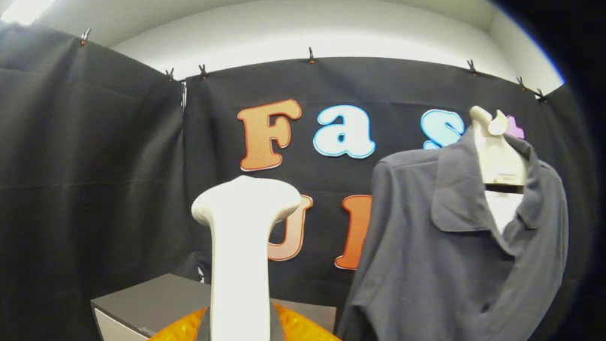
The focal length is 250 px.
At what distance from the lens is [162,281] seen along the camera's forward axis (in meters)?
0.545

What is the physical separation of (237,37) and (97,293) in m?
1.594

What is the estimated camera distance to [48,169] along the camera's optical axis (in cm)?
41.3

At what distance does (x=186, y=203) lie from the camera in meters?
1.054

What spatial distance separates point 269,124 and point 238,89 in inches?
10.55

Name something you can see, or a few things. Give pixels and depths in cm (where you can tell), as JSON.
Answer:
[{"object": "pale mannequin hanger", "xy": [496, 152]}, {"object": "dark grey button-up shirt", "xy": [452, 264]}, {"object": "grey box-like table", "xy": [152, 305], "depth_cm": 40.5}, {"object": "white garment steamer", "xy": [241, 256]}, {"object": "black cloth wall", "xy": [39, 188], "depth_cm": 37.6}]

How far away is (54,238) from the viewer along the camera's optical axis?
0.401 m

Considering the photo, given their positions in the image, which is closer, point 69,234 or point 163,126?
point 69,234

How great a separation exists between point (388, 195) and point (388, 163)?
0.053 m

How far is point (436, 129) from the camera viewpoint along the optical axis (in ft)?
2.946

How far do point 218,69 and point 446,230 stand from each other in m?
1.296

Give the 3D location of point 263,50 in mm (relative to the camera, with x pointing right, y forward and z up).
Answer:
(-157, 1154, 735)

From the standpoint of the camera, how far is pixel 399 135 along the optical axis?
93.5 cm

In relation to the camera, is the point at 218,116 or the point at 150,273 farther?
the point at 218,116

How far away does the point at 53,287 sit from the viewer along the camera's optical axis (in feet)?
1.131

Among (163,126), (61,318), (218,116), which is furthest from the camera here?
(218,116)

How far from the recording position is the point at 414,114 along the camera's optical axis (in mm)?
928

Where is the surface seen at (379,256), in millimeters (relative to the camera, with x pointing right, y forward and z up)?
(102, 284, -117)
